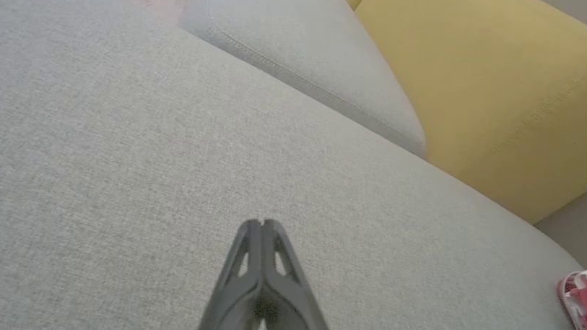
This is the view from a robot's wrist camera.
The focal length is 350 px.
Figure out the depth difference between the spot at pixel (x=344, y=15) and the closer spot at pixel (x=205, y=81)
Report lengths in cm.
80.5 cm
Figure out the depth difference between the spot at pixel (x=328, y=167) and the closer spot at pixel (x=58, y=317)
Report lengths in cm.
21.0 cm
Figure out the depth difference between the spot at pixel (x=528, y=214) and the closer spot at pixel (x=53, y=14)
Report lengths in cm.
53.9 cm
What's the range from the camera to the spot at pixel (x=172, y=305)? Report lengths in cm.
17.7 cm
